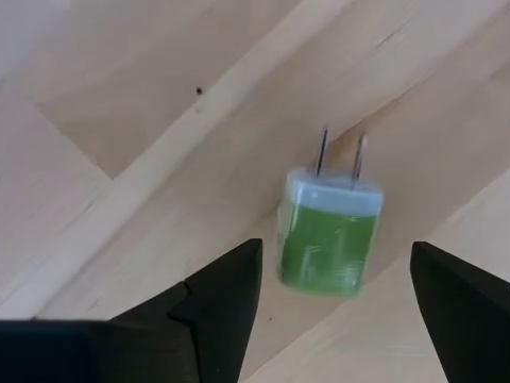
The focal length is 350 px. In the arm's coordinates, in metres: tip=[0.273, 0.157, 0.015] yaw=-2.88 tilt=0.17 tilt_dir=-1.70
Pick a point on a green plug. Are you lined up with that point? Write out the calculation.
Green plug: at (330, 236)
Where the gripper would land: (335, 255)
Error right in the image ≈ -0.001 m
Error up in the image ≈ 0.007 m
Image right, in the arm's axes = (cos(yaw), sin(yaw)) = (cos(-2.88), sin(-2.88)) = (-0.966, -0.259)
Image up, in the arm's axes = (-sin(yaw), cos(yaw)) = (0.259, -0.966)
Move = error right · image right + error up · image up = -0.001 · (-0.966, -0.259) + 0.007 · (0.259, -0.966) = (0.003, -0.007) m
Goal = tip + move = (0.273, 0.157) + (0.003, -0.007) = (0.276, 0.150) m
Length of the move = √(0.003² + (-0.007)²) = 0.008 m
Lined up (within 0.02 m)? 0.008 < 0.02, so yes
